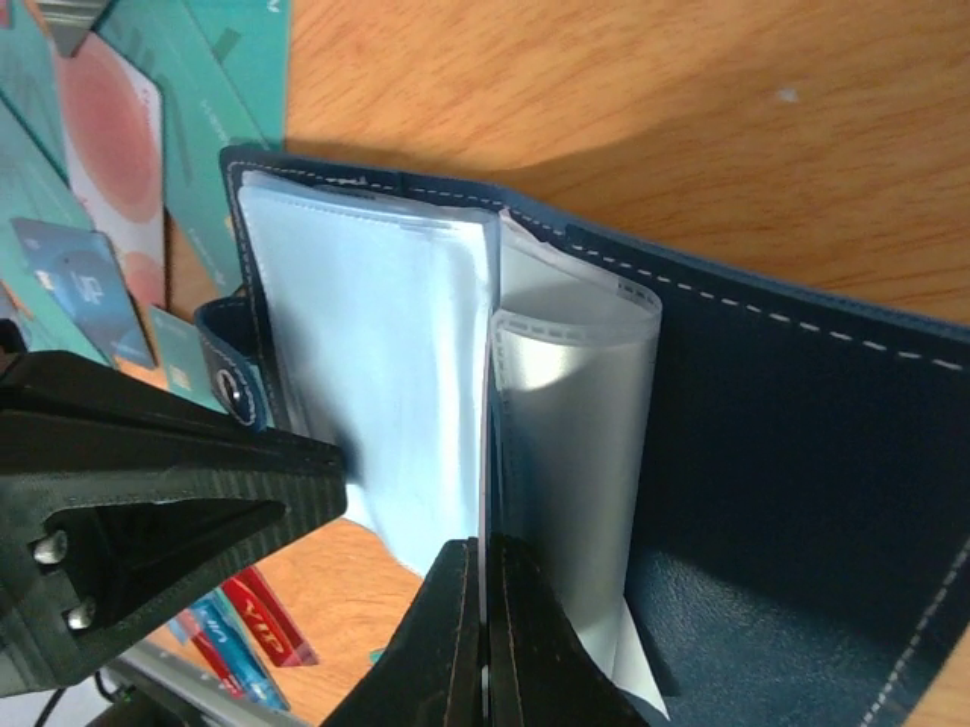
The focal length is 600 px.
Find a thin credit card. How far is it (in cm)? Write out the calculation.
Location: (71, 261)
Edges: (52, 225), (134, 362)
Apparent size = √((134 - 52)² + (362 - 225)²) = 160 px
Actual size ≈ 6.1 cm
Distance = focal length · actual size / apparent size = 600 · 6.1 / 160 = 22.9 cm
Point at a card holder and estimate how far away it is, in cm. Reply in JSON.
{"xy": [799, 583], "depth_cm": 10.1}
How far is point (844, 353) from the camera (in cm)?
8.2
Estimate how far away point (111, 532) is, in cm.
14.9
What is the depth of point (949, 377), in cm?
7.5
